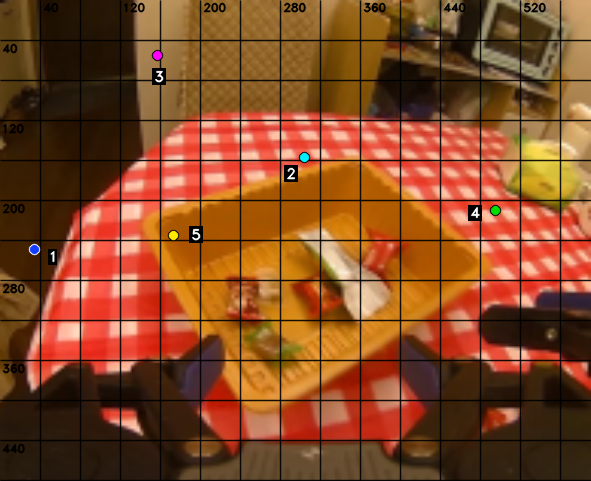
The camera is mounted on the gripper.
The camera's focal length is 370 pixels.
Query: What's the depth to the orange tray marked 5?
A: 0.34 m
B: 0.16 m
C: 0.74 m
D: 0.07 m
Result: A: 0.34 m
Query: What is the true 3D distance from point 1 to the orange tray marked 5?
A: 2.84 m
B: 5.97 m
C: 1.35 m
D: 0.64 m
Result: C: 1.35 m
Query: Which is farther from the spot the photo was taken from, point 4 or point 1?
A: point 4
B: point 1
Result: B: point 1
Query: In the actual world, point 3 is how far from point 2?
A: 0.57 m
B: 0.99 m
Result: B: 0.99 m
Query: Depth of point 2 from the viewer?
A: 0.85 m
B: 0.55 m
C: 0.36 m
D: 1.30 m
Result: B: 0.55 m
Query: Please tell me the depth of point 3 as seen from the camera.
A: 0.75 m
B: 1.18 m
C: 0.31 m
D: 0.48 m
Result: B: 1.18 m
